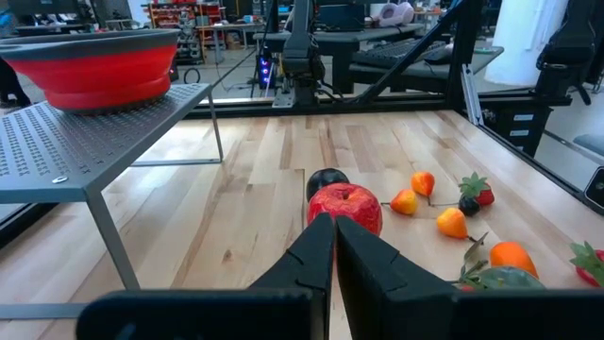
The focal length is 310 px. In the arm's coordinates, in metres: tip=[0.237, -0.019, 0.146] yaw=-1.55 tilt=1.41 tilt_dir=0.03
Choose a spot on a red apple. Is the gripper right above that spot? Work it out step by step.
Red apple: pixel (344, 204)
Where the gripper would land: below the picture
Offset right in the picture ≈ 0.024 m
Offset up in the picture ≈ 0.166 m
Picture right, in the arm's axes = (cos(yaw), sin(yaw)) = (cos(-1.55), sin(-1.55)) = (0.021, -1.000)
Picture up, in the arm's axes = (-sin(yaw), cos(yaw)) = (1.000, 0.021)
Move = offset right * picture right + offset up * picture up = 0.024 * (0.021, -1.000) + 0.166 * (1.000, 0.021) = (0.167, -0.021) m
Goal = tip + move = (0.237, -0.019) + (0.167, -0.021) = (0.404, -0.040) m
Length of the move = sqrt(0.167^2 + (-0.021)^2) = 0.168 m
Lined up (within 0.02 m)? 0.168 >= 0.02, so no
